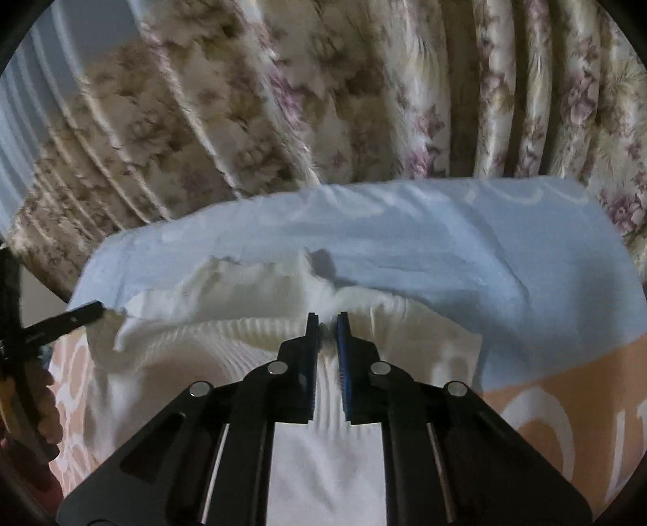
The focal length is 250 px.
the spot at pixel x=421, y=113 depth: 12.8 in
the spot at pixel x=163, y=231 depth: 14.5 in
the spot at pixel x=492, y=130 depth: 12.3 in
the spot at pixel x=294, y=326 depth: 7.3 in
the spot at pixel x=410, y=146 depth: 15.7 in
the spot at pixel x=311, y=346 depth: 3.6 in
